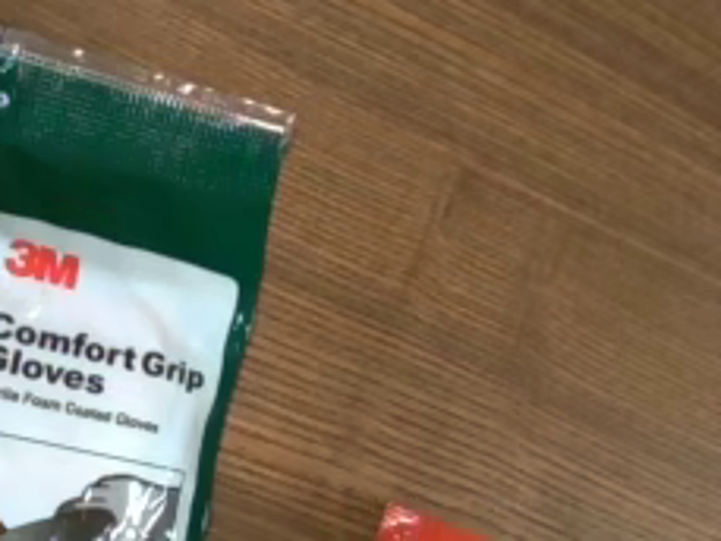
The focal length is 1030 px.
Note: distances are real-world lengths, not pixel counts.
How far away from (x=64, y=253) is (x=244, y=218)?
0.047 metres

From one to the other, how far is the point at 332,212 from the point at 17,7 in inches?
3.56

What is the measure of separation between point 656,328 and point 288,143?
0.396 feet

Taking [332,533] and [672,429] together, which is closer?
[332,533]

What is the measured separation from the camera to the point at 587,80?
30.2 centimetres

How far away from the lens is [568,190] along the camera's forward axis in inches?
11.61

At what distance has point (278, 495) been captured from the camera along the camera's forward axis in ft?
0.824

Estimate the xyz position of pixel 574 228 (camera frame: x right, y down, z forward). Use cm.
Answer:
(6.0, -1.1, 29.4)

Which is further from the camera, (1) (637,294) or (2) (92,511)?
(1) (637,294)

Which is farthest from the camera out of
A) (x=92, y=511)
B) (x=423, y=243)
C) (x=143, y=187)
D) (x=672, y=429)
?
(x=672, y=429)

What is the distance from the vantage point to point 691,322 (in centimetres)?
30.5

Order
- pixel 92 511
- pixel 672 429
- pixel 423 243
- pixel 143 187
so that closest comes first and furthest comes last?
pixel 92 511
pixel 143 187
pixel 423 243
pixel 672 429

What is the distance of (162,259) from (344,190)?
0.055m

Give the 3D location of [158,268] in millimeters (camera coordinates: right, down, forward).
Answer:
(-47, 0, 239)

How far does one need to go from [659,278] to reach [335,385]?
0.106 m

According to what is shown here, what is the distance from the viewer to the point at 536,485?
27.9 centimetres

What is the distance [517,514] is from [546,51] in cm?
13.0

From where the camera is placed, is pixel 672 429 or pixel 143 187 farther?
pixel 672 429

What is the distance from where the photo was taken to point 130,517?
223mm

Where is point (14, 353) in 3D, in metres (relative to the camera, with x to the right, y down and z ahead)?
(-0.075, 0.018, 0.218)

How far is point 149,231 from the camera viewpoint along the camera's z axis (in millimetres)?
241

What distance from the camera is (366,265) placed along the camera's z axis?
268 millimetres

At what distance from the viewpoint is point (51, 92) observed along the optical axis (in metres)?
0.241
